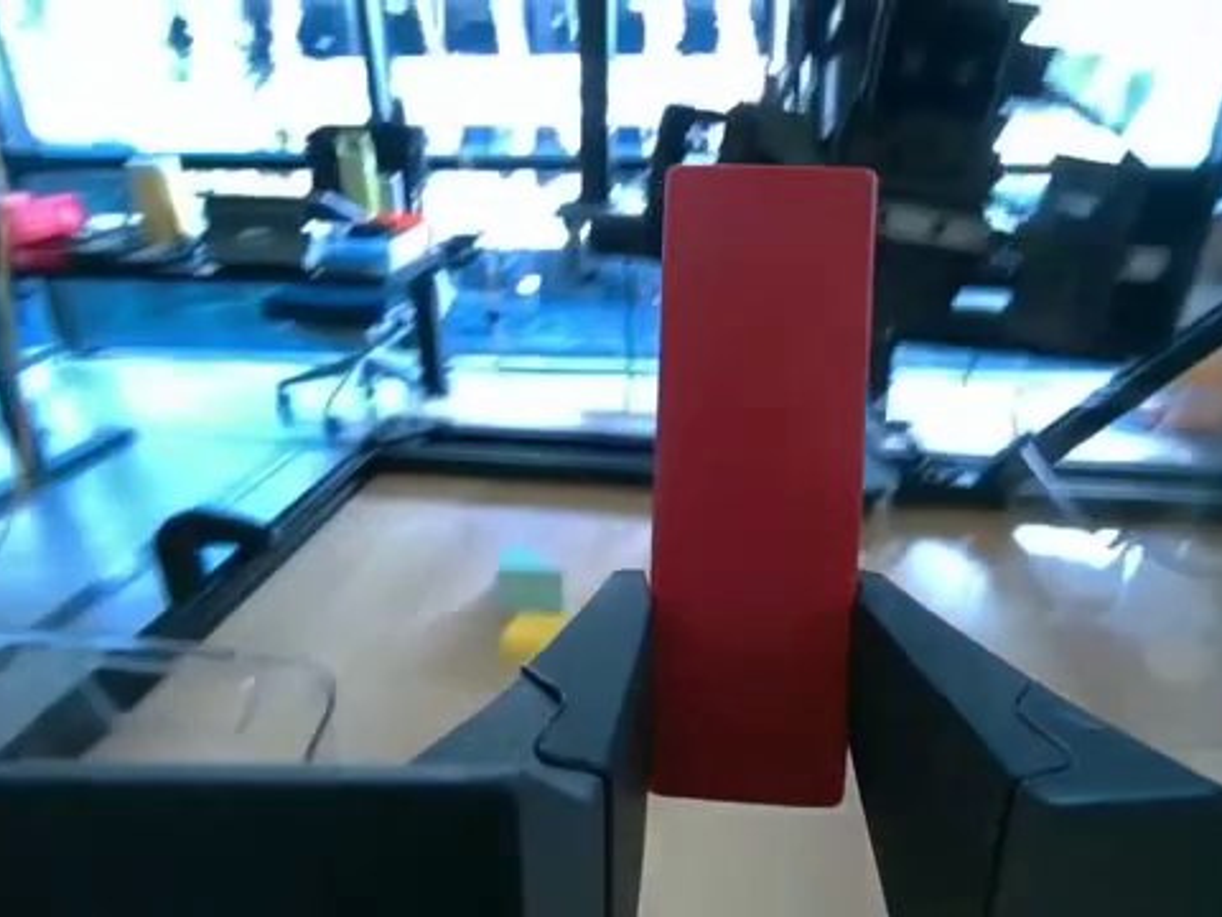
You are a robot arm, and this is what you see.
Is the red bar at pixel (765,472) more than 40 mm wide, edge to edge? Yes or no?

No.

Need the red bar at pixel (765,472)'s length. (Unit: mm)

72 mm.

